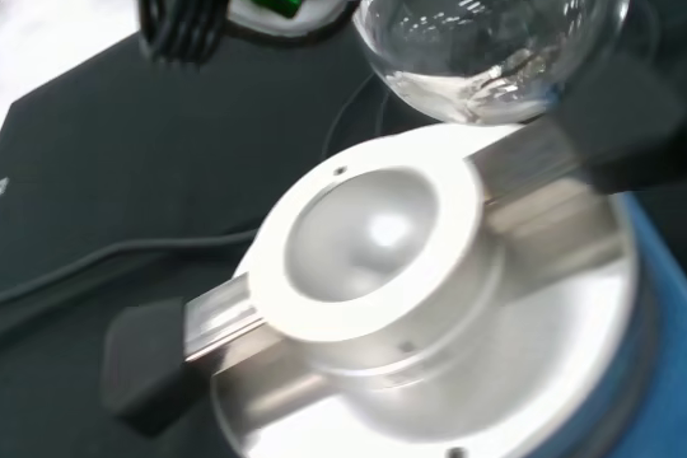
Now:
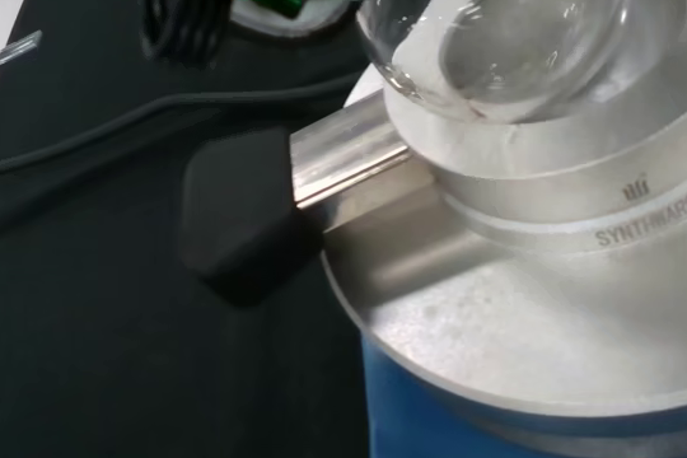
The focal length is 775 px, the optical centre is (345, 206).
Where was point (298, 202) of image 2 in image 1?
[186, 357]
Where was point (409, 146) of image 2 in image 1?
[263, 316]
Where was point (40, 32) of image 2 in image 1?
[7, 179]
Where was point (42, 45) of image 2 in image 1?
[8, 192]
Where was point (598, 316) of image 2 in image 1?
[391, 435]
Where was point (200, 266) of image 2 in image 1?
[114, 409]
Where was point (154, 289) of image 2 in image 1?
[99, 418]
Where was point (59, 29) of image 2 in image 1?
[23, 178]
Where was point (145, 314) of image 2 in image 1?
[91, 441]
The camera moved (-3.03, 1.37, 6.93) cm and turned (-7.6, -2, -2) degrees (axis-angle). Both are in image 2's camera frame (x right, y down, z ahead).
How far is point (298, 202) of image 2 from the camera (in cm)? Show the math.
Match in image 1: (186, 357)
Lens distortion: small
With the camera's turn undone = (186, 357) rotated by (7.6, 2, 2) degrees = (213, 247)
Disparity in x = 213 - 298 = -85 px
Pixels from centre = 213 - 345 = -132 px
Depth = (focal length * move right - pixels from centre * move ahead) / disparity = (775 * (-3.03) - (-132) * 6.93) / (-85) = (-2348.25 - (-914.76)) / (-85) = -1433.49 / (-85) = 16.9 cm
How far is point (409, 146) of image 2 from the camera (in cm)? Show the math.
Match in image 1: (263, 316)
Lens distortion: small
With the camera's turn undone = (263, 316) rotated by (7.6, 2, 2) degrees = (289, 210)
Disparity in x = 289 - 409 = -120 px
Pixels from centre = 289 - 345 = -56 px
Depth = (focal length * move right - pixels from centre * move ahead) / disparity = (775 * (-3.03) - (-56) * 6.93) / (-120) = (-2348.25 - (-388.08)) / (-120) = -1960.17 / (-120) = 16.3 cm
